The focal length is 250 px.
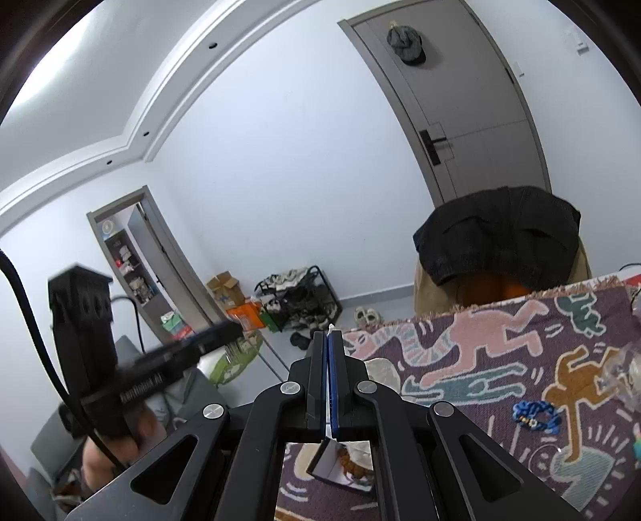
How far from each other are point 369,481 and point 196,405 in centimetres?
145.0

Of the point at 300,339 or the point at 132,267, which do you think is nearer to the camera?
the point at 300,339

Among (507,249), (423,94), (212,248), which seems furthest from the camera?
(212,248)

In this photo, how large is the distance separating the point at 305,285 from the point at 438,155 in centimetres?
137.4

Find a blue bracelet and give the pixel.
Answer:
[535, 417]

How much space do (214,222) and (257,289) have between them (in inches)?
31.80

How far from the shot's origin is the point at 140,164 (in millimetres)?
2021

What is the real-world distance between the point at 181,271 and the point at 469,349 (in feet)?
9.439

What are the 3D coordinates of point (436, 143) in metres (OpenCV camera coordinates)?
(0.689, -0.816, 1.248)

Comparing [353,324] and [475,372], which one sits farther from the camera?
[353,324]

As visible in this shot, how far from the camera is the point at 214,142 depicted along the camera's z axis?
1.752 meters

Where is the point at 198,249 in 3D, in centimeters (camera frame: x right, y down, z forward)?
(-141.9, -29.5, 252.2)

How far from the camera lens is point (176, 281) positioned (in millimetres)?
2601

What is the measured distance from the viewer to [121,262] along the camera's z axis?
286.7 cm

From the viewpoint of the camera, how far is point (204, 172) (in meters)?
1.948

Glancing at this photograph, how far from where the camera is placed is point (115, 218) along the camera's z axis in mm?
2610

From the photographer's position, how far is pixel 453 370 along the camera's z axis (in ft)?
1.210

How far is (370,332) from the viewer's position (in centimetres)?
54.8
